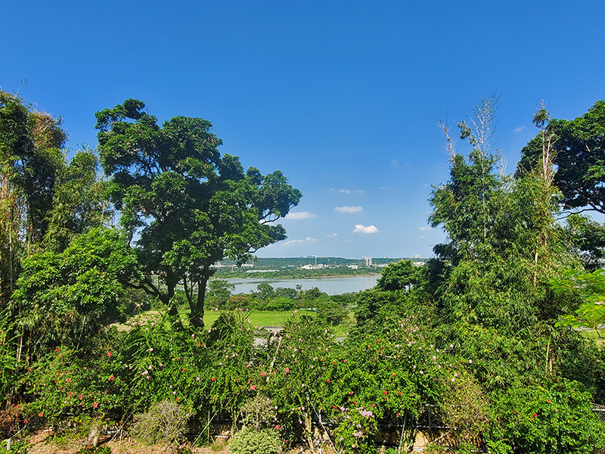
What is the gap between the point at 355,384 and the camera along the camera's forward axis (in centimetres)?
354

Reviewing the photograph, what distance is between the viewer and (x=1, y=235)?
15.2 ft

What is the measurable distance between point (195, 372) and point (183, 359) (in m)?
0.27

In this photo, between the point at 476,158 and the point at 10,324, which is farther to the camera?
the point at 476,158

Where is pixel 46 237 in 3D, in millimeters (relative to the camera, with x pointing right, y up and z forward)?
(-4920, -211, 5230)

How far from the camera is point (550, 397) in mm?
3350

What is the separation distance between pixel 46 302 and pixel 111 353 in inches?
59.3

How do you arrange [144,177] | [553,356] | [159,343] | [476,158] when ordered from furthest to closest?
[144,177]
[476,158]
[553,356]
[159,343]

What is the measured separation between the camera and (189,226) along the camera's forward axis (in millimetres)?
8172

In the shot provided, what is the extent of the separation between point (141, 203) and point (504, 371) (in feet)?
29.3

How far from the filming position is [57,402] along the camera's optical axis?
12.2 ft

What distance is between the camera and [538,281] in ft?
16.0

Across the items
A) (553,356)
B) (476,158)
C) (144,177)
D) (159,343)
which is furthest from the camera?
(144,177)

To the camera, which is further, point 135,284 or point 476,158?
point 135,284

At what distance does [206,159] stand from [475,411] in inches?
372

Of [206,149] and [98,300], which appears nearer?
[98,300]

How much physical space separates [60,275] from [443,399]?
20.4 feet

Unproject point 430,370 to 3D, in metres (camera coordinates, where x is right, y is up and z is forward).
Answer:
(1.70, -1.90, 3.61)

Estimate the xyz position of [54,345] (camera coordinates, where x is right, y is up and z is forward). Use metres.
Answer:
(-4.32, -2.06, 4.73)

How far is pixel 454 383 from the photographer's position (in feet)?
11.7

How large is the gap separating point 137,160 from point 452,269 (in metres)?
9.26

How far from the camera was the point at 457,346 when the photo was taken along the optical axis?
206 inches

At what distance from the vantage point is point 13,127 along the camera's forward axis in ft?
15.6
